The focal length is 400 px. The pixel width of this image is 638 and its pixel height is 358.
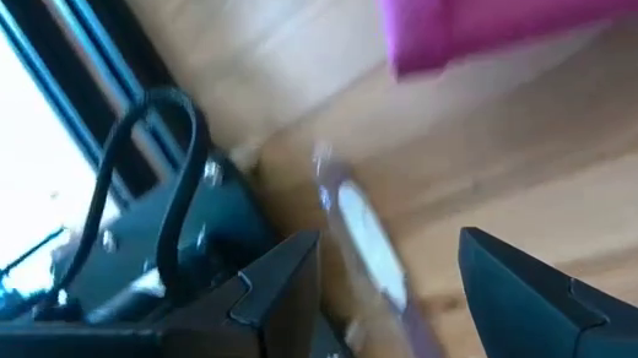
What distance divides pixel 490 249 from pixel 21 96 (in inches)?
9.95

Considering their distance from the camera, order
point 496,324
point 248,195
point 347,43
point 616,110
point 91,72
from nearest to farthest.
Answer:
1. point 496,324
2. point 616,110
3. point 347,43
4. point 248,195
5. point 91,72

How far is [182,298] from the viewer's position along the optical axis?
160 millimetres

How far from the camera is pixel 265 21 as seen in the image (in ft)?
0.52

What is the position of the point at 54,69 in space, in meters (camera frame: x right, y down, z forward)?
(-0.125, -0.052, 0.197)

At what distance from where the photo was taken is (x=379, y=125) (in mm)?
152

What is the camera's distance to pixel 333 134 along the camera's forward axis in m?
0.16

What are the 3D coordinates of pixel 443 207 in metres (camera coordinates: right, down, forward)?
(0.049, 0.011, 0.153)

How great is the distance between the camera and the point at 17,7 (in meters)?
0.20

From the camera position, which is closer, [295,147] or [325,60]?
[325,60]

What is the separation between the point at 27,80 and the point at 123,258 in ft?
0.35

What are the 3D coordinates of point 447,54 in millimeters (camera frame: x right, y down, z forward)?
(32, -31, 96)

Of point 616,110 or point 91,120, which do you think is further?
point 91,120

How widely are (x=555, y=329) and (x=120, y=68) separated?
0.19m

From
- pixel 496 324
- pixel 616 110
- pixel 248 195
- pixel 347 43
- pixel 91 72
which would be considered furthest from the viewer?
pixel 91 72

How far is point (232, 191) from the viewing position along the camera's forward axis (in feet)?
0.56

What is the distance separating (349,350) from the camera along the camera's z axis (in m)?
0.19

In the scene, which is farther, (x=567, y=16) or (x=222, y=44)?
(x=222, y=44)

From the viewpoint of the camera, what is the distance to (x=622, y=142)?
11.6cm

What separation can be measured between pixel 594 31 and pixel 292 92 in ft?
0.35

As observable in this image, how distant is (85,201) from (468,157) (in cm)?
21.2

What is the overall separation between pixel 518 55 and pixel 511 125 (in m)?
0.02

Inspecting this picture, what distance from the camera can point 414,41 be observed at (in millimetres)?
96
